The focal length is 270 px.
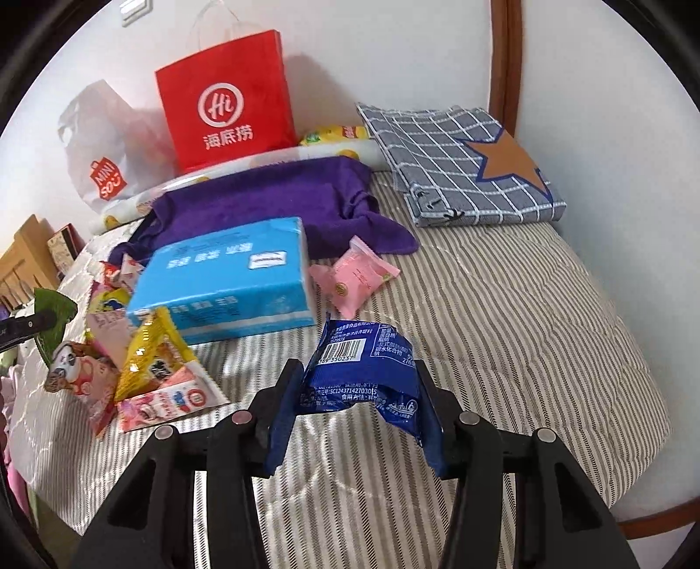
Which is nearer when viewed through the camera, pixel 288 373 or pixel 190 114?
pixel 288 373

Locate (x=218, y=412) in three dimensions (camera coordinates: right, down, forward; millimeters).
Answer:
(-99, 83, 165)

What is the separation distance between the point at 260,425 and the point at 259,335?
0.152 metres

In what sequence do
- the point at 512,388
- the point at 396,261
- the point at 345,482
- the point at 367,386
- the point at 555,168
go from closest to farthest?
the point at 367,386, the point at 345,482, the point at 512,388, the point at 396,261, the point at 555,168

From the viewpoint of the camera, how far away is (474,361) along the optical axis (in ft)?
0.616

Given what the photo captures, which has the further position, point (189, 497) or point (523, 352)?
point (523, 352)

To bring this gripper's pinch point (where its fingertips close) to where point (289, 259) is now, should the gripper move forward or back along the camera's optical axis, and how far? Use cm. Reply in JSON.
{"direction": "forward", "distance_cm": 5.5}

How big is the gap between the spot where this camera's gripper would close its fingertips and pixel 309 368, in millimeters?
30

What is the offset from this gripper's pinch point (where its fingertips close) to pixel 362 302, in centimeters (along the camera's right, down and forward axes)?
(0.5, -3.3, 9.8)

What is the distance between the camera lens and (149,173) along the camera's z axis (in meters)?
0.367

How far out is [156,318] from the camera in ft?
0.488

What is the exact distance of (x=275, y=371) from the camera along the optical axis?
0.188 meters

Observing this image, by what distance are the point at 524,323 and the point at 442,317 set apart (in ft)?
0.264

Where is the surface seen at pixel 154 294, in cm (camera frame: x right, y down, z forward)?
(-15.8, -0.3, 16.8)

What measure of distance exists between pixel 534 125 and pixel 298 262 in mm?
579

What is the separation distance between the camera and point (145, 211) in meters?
0.378

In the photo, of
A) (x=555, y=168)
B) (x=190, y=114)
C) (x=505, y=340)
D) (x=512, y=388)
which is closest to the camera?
(x=512, y=388)

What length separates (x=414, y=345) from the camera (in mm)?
201

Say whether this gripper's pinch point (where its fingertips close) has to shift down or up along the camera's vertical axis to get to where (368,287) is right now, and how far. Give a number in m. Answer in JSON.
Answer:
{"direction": "up", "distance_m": 0.045}

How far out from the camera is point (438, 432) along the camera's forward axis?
0.069 meters

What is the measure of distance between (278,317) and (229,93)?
15.80 inches

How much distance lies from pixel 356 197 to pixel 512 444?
26.9cm

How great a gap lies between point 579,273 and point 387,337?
305mm

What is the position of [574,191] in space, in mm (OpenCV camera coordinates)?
(405, -199, 347)

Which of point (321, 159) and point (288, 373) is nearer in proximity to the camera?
point (288, 373)

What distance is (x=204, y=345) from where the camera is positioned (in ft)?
0.674

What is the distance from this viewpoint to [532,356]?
0.609 feet
